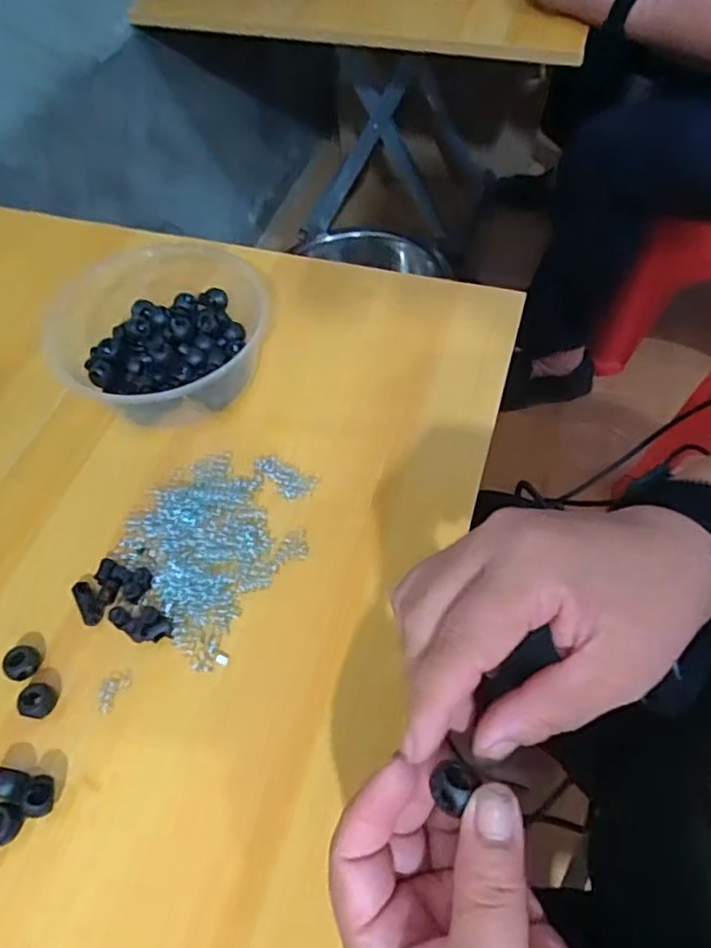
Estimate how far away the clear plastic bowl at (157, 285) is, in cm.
43.5
